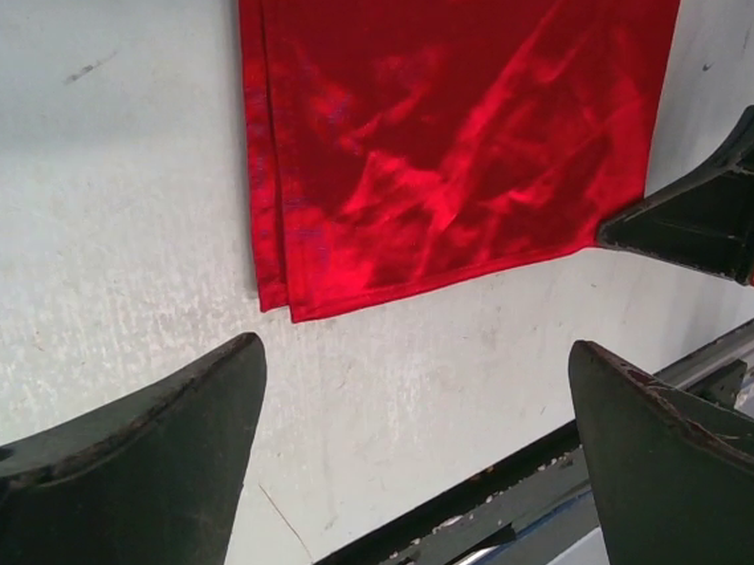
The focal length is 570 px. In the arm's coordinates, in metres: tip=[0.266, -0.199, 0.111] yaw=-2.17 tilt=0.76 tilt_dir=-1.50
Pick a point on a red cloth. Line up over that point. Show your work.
Red cloth: at (452, 82)
Where the gripper would land: (260, 244)
Error right in the picture ~ 0.095 m
Error up in the picture ~ 0.055 m
Picture right, in the arm's axes = (cos(yaw), sin(yaw)) = (cos(-2.17), sin(-2.17)) = (-0.564, -0.826)
Picture up, in the arm's axes = (-sin(yaw), cos(yaw)) = (0.826, -0.564)
Move = error right * picture right + error up * picture up = 0.095 * (-0.564, -0.826) + 0.055 * (0.826, -0.564) = (-0.008, -0.109) m
New position = tip + move = (0.266, -0.199) + (-0.008, -0.109) = (0.258, -0.308) m
Length of the move = sqrt((-0.008)**2 + (-0.109)**2) = 0.109 m
Already lined up (within 0.02 m)? 0.109 >= 0.02, so no
